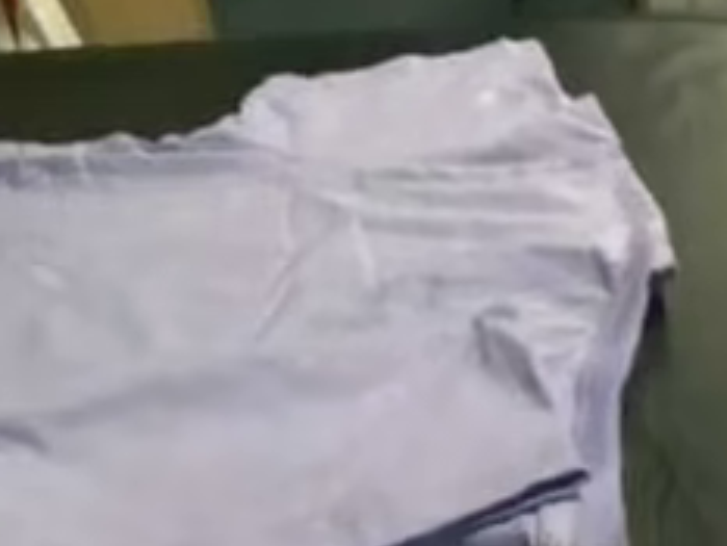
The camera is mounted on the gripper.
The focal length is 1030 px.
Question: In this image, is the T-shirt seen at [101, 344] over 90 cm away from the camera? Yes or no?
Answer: No.

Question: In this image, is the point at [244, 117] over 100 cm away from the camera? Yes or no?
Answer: No.

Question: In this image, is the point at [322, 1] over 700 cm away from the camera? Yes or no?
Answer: No.

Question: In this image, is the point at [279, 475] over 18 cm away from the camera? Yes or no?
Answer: Yes.

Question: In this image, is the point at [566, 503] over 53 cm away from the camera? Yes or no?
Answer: No.

